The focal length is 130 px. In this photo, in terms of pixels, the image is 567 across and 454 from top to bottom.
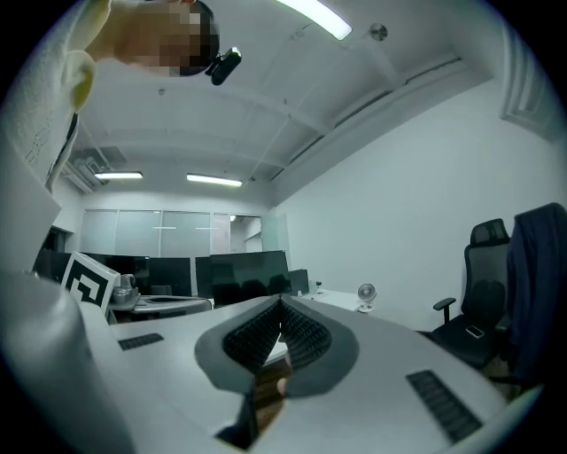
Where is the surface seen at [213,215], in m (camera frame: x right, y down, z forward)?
(-1.725, -0.359, 3.120)

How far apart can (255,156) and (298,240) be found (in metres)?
2.189

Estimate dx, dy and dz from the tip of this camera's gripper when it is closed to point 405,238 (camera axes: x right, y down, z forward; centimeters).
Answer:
(134.0, 5.1, 103.7)

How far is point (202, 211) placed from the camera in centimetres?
297.9

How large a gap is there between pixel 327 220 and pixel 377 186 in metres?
0.924

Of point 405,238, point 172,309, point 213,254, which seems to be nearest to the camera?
point 172,309

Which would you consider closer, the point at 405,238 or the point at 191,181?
the point at 405,238

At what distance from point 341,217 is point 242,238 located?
9.635 feet

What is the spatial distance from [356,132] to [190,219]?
383.3 cm

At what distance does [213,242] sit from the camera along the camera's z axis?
3.018m

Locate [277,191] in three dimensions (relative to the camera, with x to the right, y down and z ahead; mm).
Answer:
(-132, -1164, 3970)

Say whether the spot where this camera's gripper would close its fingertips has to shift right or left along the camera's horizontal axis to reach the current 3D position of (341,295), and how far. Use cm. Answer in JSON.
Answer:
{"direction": "right", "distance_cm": 53.3}

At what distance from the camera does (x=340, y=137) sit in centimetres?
206.7

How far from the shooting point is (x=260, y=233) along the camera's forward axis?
3879 mm

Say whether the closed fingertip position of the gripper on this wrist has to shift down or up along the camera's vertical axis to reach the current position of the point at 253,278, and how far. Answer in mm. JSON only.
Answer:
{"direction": "down", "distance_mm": 307}

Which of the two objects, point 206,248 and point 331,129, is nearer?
point 331,129

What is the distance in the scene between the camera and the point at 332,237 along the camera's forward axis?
202.5 cm

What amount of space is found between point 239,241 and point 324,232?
260.0 centimetres

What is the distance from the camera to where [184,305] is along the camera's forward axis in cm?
12.5

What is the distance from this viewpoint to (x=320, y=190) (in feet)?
7.480

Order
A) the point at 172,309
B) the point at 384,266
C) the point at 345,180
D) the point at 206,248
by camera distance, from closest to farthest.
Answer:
the point at 172,309
the point at 384,266
the point at 345,180
the point at 206,248

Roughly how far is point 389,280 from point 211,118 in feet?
12.154

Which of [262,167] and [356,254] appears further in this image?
[262,167]

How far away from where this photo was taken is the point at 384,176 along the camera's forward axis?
132.8cm

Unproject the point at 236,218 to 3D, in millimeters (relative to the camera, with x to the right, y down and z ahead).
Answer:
(-1389, -326, 3911)

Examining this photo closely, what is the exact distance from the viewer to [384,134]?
49.90 inches

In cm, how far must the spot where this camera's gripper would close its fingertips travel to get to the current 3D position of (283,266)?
102.6
